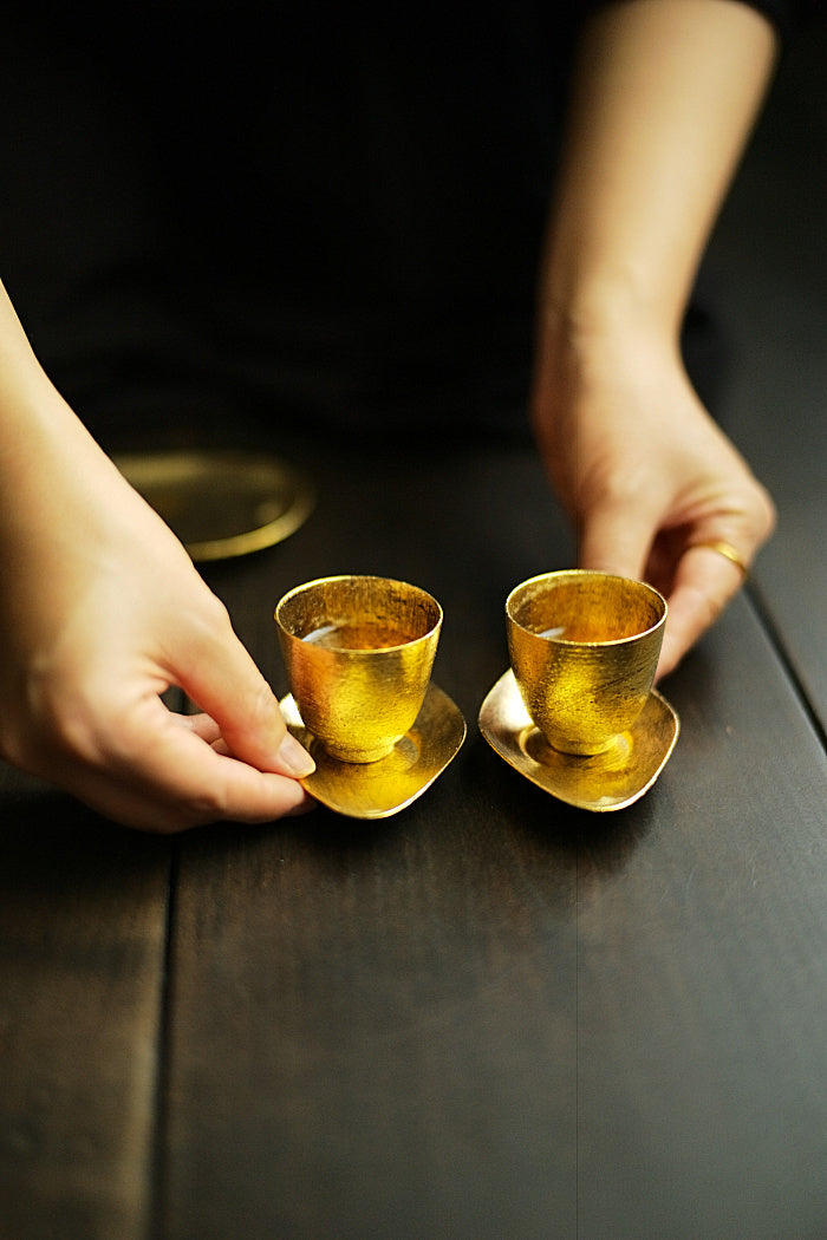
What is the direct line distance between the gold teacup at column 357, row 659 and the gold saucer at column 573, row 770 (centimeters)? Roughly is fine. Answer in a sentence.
The distance from the gold teacup at column 357, row 659 to the gold saucer at column 573, row 770 is 9cm.
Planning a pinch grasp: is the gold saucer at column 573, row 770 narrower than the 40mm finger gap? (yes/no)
No
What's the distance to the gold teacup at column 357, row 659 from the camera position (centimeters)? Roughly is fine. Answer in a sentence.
The camera sees the gold teacup at column 357, row 659 at a depth of 52cm.
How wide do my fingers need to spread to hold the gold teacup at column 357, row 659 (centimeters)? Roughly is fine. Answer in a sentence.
Edge to edge, the gold teacup at column 357, row 659 spans 6cm.
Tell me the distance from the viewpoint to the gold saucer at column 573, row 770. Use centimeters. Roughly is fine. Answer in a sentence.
The camera sees the gold saucer at column 573, row 770 at a depth of 55cm.
